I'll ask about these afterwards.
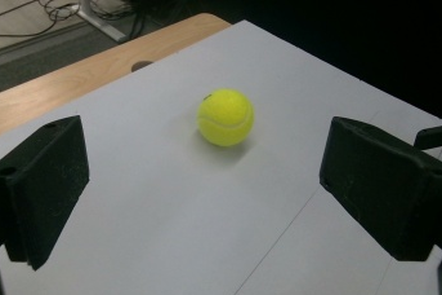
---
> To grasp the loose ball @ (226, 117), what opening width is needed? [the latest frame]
61 mm
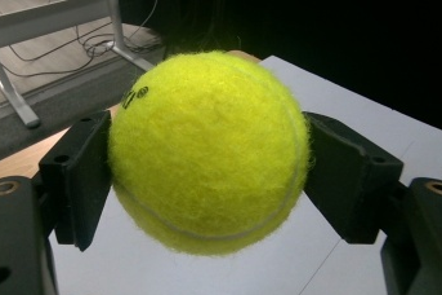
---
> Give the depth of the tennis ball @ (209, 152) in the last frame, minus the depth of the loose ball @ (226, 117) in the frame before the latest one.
-215 mm
